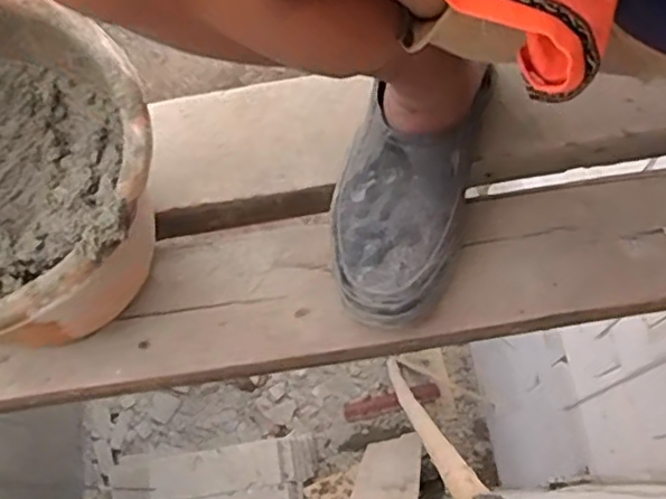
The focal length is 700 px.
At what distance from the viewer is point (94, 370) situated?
60.1 cm

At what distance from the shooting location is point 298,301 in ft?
1.98

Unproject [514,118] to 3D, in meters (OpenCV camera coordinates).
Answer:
(0.165, -0.120, 0.635)

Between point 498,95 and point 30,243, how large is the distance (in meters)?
0.41

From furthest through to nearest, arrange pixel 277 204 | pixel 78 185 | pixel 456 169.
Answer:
pixel 277 204
pixel 456 169
pixel 78 185

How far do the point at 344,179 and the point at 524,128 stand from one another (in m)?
0.17

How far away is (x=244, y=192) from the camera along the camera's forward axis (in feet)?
2.11

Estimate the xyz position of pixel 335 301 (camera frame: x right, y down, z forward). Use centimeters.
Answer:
(0.2, 4.5, 59.8)

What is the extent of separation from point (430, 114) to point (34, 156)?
318 mm

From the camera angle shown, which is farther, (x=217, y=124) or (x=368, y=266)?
(x=217, y=124)

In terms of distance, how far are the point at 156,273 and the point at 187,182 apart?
8.8 centimetres

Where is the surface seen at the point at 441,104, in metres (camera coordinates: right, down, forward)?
(0.088, -0.117, 0.564)

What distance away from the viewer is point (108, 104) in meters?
0.53

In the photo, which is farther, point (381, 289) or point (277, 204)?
point (277, 204)

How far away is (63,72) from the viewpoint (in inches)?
21.67

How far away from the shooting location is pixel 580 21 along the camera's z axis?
0.24 meters

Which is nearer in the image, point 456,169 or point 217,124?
point 456,169

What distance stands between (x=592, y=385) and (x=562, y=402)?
32.8 centimetres

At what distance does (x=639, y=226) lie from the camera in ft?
1.98

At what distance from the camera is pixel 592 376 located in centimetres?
171.1

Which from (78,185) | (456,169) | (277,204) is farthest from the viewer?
(277,204)

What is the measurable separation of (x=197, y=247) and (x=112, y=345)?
0.367 feet

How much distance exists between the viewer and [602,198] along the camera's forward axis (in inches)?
24.29
